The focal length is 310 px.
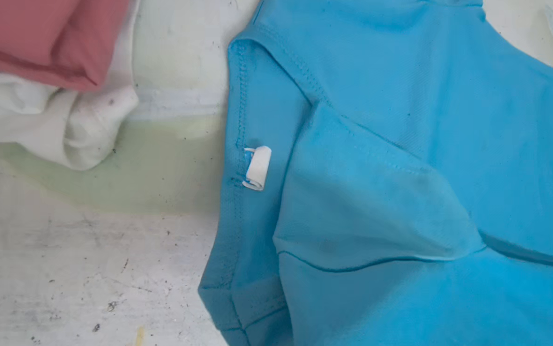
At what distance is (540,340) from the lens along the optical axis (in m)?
0.243

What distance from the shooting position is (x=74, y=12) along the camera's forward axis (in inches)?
6.11

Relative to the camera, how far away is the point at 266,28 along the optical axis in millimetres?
231

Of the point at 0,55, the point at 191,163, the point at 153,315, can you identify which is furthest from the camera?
the point at 191,163

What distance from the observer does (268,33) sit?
0.231 metres

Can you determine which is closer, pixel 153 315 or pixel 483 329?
pixel 153 315

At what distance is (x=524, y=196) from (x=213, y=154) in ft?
0.968

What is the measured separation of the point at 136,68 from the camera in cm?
20.0

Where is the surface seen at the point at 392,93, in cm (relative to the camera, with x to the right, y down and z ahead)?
(9.7, -6.1, 26.2)

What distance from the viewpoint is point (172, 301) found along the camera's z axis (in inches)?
6.94

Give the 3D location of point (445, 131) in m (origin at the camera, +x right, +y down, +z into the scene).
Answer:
(0.149, -0.033, 0.272)

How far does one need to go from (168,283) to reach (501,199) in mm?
292

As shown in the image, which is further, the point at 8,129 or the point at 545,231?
the point at 545,231

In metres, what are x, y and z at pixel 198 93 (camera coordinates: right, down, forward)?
(-0.049, -0.046, 0.210)

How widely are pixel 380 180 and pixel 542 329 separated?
19.8cm

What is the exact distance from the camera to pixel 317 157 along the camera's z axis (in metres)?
0.215

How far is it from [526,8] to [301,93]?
0.323 metres

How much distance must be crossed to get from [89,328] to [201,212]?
0.079 meters

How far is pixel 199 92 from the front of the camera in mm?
210

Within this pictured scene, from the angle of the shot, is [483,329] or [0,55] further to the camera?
[483,329]

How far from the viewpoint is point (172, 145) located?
0.646 ft

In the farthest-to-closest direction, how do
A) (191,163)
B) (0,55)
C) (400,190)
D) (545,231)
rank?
(545,231) > (400,190) > (191,163) > (0,55)

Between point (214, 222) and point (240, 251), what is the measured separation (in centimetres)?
2.4
